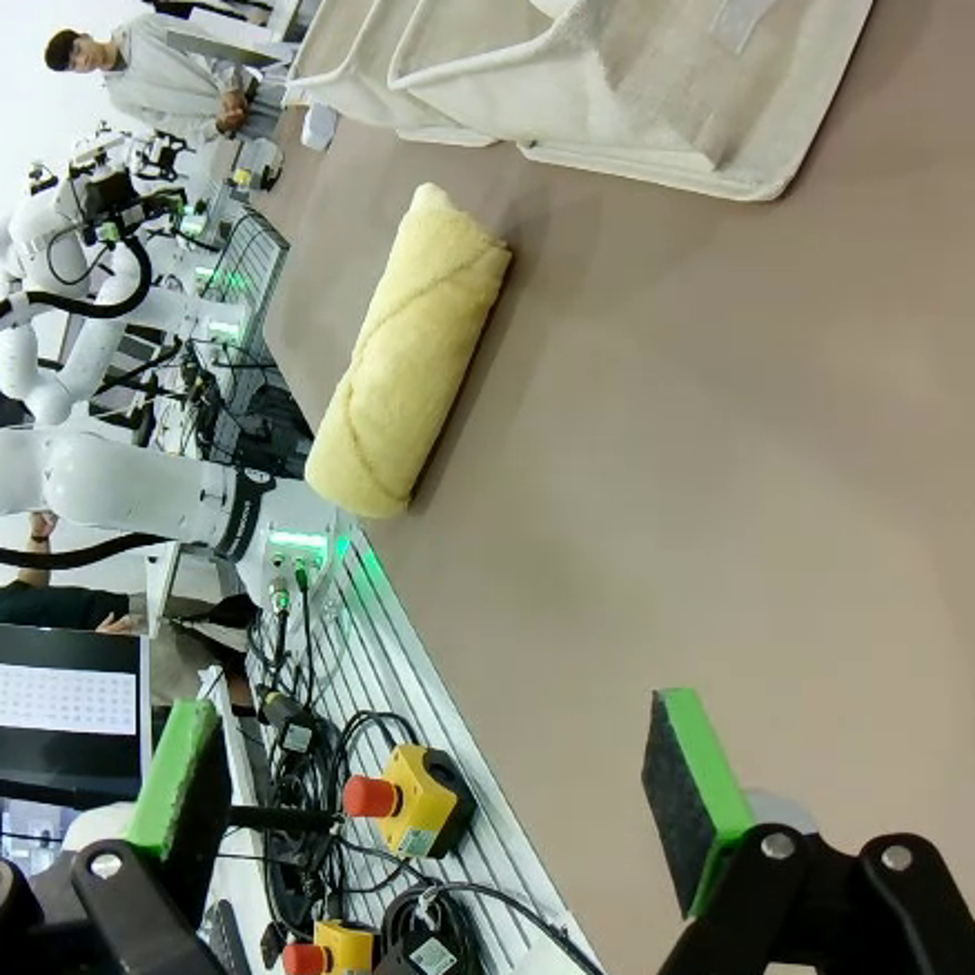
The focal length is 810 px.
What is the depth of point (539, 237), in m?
0.512
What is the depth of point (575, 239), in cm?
47.2
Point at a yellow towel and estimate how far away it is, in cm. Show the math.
Position in the image: (428, 312)
Edge pixels: (348, 511), (466, 215)
Apparent size = √((466 - 348)² + (511 - 215)²) = 319 px
Actual size ≈ 21.7 cm
Distance = focal length · actual size / apparent size = 810 · 21.7 / 319 = 55.1 cm
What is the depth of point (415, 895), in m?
0.688
